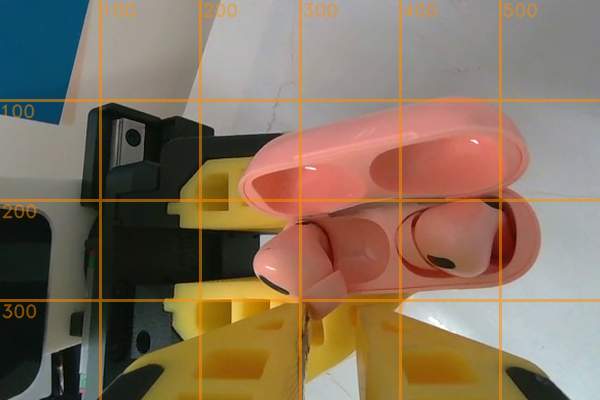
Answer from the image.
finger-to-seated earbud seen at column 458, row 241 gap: 1.4 in
